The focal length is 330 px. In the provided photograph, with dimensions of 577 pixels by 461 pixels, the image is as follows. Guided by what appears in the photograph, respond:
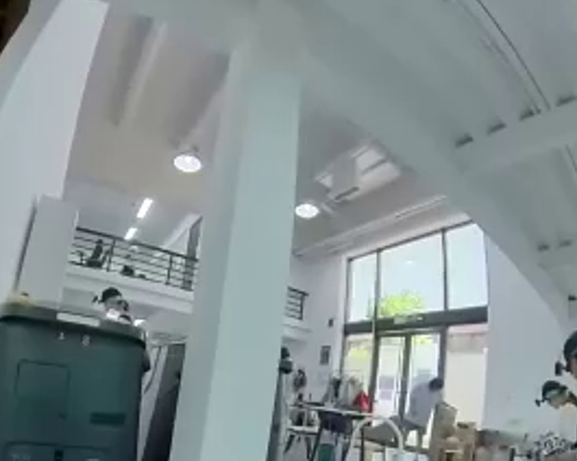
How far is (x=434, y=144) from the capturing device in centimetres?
222.7

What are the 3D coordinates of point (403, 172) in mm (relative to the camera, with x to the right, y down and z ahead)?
(1998, -1049, 6124)

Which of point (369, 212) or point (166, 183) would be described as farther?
point (369, 212)

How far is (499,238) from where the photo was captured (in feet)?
9.507

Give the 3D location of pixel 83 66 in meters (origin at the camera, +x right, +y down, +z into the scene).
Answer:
(-1.532, -1.467, 2.437)

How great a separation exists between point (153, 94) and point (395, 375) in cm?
582.6

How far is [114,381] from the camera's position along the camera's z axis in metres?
0.851

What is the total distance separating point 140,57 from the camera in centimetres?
318.1

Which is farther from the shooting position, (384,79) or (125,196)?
(125,196)

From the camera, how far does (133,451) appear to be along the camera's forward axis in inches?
31.83

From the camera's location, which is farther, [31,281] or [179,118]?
[179,118]

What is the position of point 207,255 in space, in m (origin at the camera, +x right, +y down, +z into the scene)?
(-0.246, 0.071, 1.019)

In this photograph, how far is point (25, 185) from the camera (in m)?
1.440

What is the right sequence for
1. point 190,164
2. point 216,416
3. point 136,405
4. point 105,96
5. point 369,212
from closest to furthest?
point 216,416
point 136,405
point 105,96
point 190,164
point 369,212

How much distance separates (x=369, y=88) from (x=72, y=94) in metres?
2.089

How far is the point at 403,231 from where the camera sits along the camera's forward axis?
21.941 feet

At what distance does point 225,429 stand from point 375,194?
599.1 centimetres

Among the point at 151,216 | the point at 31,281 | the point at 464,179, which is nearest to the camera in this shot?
the point at 31,281

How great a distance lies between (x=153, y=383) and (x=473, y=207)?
2.567 meters

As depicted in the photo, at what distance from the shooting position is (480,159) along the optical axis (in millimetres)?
2282

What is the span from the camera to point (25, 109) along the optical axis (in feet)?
3.758

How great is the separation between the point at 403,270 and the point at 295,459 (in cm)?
424.4

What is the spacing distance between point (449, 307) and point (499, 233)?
3261 mm
